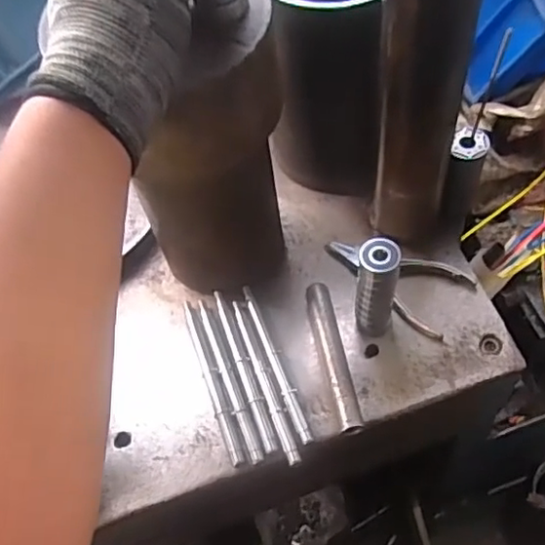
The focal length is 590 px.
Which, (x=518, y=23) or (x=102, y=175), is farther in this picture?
(x=518, y=23)

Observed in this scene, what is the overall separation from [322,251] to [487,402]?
0.710 feet

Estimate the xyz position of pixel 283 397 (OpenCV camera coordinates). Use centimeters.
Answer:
(1.1, 10.6, 48.0)

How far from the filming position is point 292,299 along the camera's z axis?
0.551 metres

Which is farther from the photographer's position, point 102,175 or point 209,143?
point 209,143

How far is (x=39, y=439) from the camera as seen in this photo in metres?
0.224

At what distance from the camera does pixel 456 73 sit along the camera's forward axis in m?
0.455

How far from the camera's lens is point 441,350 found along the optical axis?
19.77 inches

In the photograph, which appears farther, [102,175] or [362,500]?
[362,500]

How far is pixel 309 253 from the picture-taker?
0.579 metres

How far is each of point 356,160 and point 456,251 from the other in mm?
129

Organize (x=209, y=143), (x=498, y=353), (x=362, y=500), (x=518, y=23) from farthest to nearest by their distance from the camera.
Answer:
(x=362, y=500) > (x=518, y=23) > (x=498, y=353) > (x=209, y=143)

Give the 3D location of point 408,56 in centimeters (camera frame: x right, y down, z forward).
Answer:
(9.6, -13.9, 43.7)

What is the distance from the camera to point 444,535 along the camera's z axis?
793 millimetres

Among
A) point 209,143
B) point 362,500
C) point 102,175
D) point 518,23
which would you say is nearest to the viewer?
point 102,175

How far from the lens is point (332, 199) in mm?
622

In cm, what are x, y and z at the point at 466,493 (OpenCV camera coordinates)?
(28.9, 32.8, 80.6)

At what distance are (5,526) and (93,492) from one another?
4.8 centimetres

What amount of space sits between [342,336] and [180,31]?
27.8 cm

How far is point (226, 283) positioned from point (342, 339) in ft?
0.377

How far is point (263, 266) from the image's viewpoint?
1.795 ft

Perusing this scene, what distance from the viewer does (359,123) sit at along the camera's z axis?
1.870 ft

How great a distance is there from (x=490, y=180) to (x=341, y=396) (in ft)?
1.204
